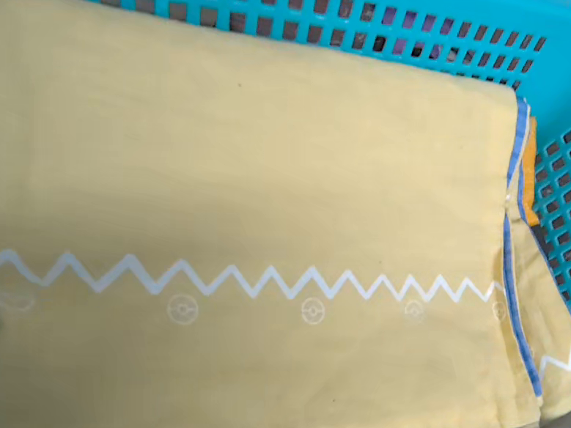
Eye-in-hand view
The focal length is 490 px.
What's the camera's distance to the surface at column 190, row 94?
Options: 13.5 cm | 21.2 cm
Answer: 21.2 cm
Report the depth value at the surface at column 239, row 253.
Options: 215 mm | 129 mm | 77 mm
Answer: 215 mm
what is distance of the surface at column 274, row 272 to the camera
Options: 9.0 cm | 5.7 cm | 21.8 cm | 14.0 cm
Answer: 21.8 cm
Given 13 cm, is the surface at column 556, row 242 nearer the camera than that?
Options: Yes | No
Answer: No
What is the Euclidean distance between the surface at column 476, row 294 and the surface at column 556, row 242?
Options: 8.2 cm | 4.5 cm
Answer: 8.2 cm
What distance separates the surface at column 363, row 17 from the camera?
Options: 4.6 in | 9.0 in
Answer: 9.0 in
